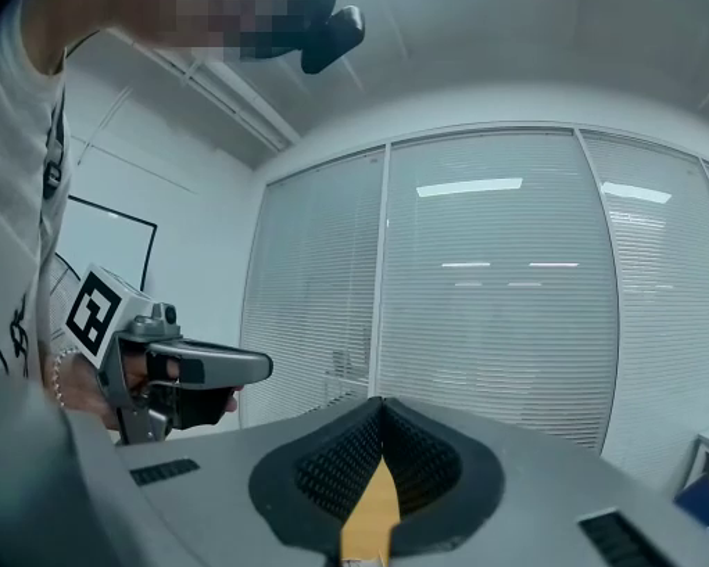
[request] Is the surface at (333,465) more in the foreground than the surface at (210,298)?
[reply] yes
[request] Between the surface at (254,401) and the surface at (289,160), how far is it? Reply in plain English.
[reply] The distance of the surface at (289,160) from the surface at (254,401) is about 2.08 m.
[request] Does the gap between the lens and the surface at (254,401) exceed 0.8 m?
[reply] yes
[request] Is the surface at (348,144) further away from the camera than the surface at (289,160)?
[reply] no
